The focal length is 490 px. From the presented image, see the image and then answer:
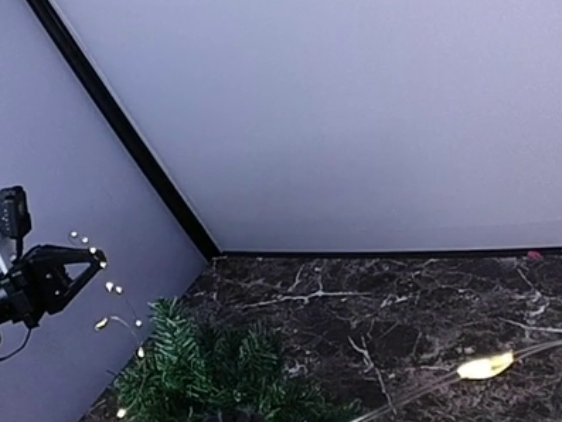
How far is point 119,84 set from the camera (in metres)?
0.93

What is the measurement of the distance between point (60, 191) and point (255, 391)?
660 mm

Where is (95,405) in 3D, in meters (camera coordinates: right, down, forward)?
(-0.354, 0.385, 0.849)

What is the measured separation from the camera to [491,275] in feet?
2.19

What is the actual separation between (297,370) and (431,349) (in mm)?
206

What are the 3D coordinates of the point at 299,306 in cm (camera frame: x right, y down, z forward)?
(3.3, 16.6, 83.4)

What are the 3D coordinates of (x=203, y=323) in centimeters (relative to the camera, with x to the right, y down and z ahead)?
(-15.0, 22.1, 92.4)

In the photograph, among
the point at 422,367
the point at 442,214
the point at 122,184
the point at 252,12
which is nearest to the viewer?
the point at 422,367

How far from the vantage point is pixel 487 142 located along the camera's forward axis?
2.034 feet

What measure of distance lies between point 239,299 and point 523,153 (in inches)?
22.96

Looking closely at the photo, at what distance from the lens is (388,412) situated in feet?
1.88

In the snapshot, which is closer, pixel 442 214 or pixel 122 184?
pixel 442 214

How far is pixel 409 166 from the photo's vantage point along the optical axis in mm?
714

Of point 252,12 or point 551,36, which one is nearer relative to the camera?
point 551,36

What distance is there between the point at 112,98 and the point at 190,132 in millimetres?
208

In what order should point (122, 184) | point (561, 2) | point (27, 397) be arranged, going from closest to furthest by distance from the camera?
point (561, 2) → point (27, 397) → point (122, 184)

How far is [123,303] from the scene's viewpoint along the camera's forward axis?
994 mm

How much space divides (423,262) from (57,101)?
76.7 cm

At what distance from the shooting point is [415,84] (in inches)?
24.43

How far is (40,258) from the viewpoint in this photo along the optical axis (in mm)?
469

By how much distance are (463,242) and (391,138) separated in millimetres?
217

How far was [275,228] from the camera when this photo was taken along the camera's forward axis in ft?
3.26

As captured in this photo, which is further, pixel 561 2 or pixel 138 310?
pixel 138 310
